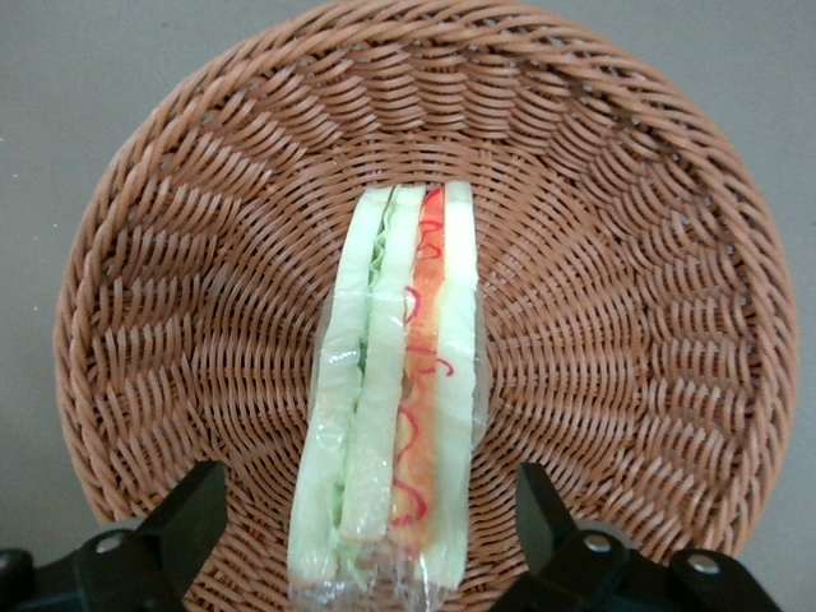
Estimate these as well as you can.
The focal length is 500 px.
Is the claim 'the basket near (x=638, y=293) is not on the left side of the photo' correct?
yes
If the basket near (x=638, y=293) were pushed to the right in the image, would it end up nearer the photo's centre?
no
